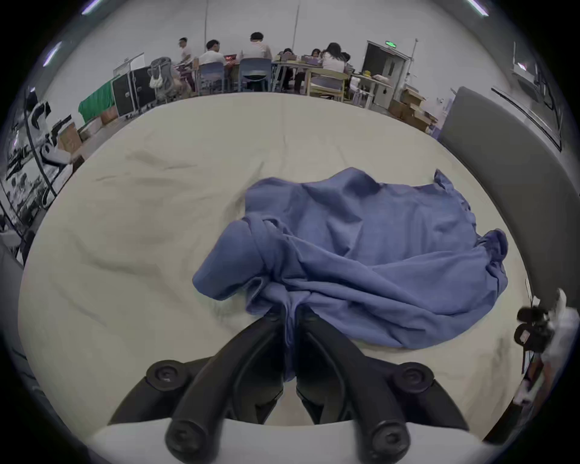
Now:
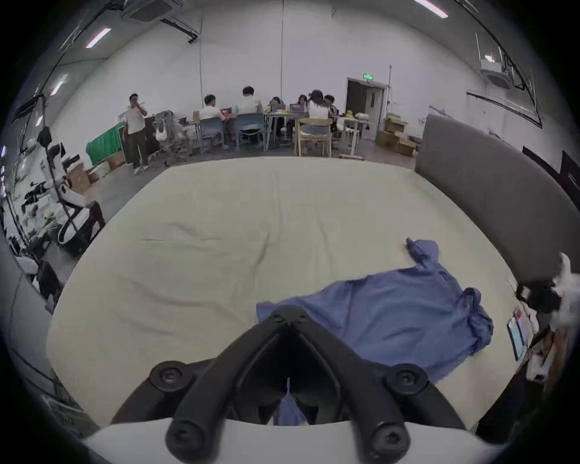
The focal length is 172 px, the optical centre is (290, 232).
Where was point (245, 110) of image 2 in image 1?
[250, 55]
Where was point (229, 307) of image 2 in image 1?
[183, 275]
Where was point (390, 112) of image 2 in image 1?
[408, 84]
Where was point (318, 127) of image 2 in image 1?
[331, 80]
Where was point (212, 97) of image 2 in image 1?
[215, 42]
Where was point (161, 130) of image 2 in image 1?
[156, 77]
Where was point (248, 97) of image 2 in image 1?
[256, 43]
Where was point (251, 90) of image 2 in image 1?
[260, 36]
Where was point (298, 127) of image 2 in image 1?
[309, 79]
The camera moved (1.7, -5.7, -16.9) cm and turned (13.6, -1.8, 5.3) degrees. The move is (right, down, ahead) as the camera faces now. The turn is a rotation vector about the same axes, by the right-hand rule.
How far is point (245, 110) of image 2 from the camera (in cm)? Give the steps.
Match in image 1: (250, 55)
Lens distortion: too large to triangulate
Depth by eye ~ 221.9 cm
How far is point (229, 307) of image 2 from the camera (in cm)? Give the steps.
Match in image 1: (183, 275)
Lens distortion: too large to triangulate
Depth by eye ~ 32.2 cm
